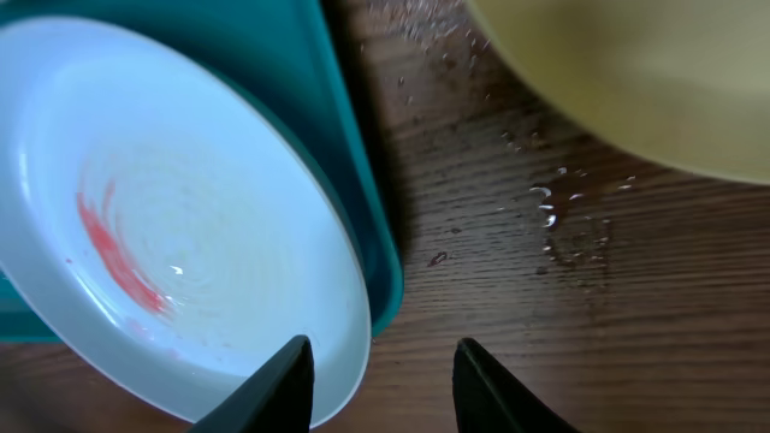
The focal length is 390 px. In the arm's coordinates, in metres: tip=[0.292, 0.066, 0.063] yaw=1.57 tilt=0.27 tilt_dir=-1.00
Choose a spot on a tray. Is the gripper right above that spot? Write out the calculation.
Tray: at (359, 181)
Going straight down, the gripper lands at: (423, 210)
Offset right in the picture ≈ -0.023 m
Offset up in the picture ≈ 0.014 m
Picture right, in the arm's axes = (cos(yaw), sin(yaw)) = (cos(1.57), sin(1.57)) = (0.001, 1.000)
Picture up, in the arm's axes = (-sin(yaw), cos(yaw)) = (-1.000, 0.001)
Move = offset right · picture right + offset up · picture up = -0.023 · (0.001, 1.000) + 0.014 · (-1.000, 0.001) = (-0.014, -0.023) m
Goal = tip + move = (0.292, 0.066) + (-0.014, -0.023) = (0.278, 0.043) m
Distance to move = √((-0.014)² + (-0.023)²) = 0.027 m
Lined up (within 0.02 m)? 0.027 ≥ 0.02, so no
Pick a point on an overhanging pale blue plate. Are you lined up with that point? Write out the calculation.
Overhanging pale blue plate: at (158, 206)
Going straight down, the gripper lands at: (423, 210)
Offset right in the picture ≈ -0.115 m
Offset up in the picture ≈ -0.009 m
Picture right, in the arm's axes = (cos(yaw), sin(yaw)) = (cos(1.57), sin(1.57)) = (0.001, 1.000)
Picture up, in the arm's axes = (-sin(yaw), cos(yaw)) = (-1.000, 0.001)
Move = offset right · picture right + offset up · picture up = -0.115 · (0.001, 1.000) + (-0.009) · (-1.000, 0.001) = (0.009, -0.115) m
Goal = tip + move = (0.292, 0.066) + (0.009, -0.115) = (0.301, -0.049) m
Distance to move = √(0.009² + (-0.115)²) = 0.115 m
Lined up (within 0.02 m)? 0.115 ≥ 0.02, so no
